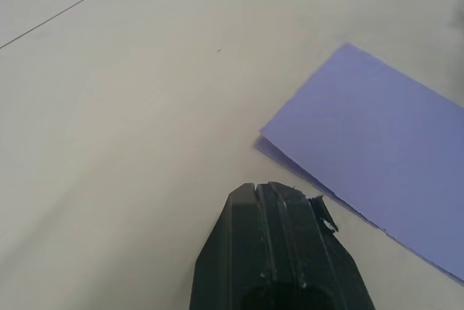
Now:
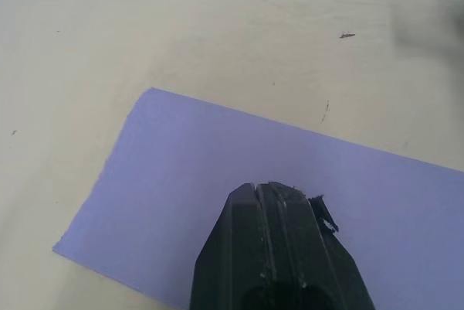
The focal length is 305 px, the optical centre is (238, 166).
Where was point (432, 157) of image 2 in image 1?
out of view
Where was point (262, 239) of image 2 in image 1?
on the gripper
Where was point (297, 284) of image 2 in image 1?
on the gripper
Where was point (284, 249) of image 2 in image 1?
on the gripper
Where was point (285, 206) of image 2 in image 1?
on the gripper
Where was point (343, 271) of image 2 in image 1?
on the gripper
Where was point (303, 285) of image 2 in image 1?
on the gripper
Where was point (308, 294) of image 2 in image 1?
on the gripper
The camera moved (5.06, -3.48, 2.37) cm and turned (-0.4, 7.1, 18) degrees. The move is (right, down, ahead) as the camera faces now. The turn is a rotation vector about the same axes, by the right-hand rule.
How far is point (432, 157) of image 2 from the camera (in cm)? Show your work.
Match in image 1: out of view, so can't triangulate
Depth: about 10.9 cm
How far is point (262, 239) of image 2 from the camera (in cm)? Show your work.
Match in image 1: it moves with the camera, so can't triangulate
Depth: about 6.3 cm
